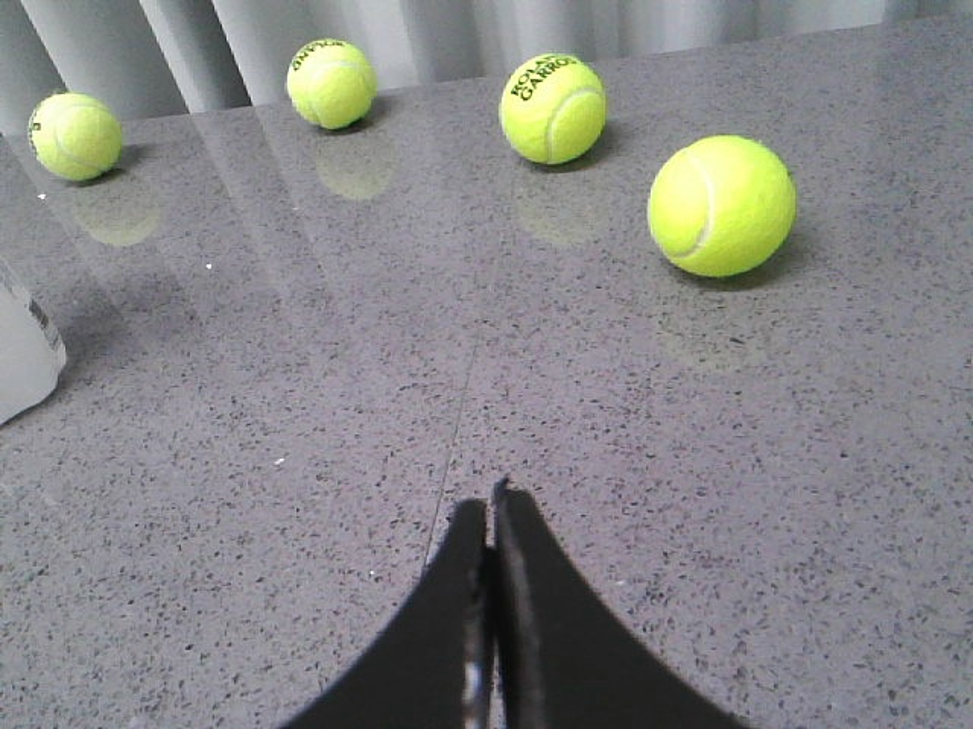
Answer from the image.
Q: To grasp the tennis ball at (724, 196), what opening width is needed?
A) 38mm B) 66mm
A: B
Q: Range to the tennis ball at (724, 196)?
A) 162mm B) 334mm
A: B
